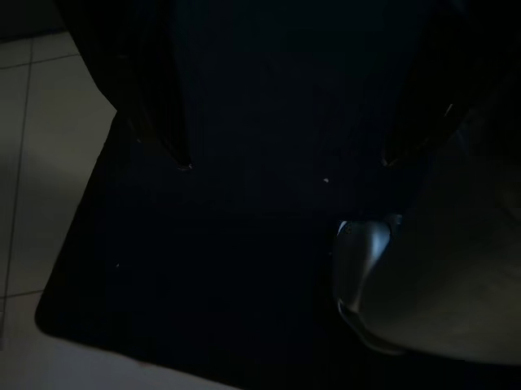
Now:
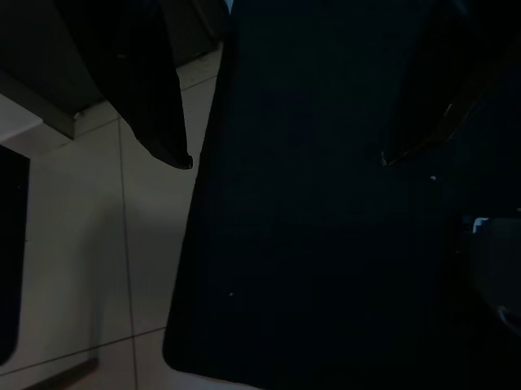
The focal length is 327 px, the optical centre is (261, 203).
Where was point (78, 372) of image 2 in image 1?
out of view
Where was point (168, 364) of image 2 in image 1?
[38, 328]
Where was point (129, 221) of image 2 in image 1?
[24, 175]
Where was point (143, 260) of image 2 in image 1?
[32, 218]
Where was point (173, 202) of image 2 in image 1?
[76, 163]
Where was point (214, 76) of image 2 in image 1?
hidden
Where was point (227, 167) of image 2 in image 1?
[138, 137]
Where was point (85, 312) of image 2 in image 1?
out of view
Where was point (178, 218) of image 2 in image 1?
[78, 180]
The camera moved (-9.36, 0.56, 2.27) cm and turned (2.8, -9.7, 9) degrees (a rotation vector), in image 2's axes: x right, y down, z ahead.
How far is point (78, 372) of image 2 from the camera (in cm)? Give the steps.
In image 1: out of view, so can't triangulate
Depth ≈ 72.6 cm
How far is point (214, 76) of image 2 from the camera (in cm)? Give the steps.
In image 1: hidden, so can't triangulate
Depth ≈ 91.1 cm
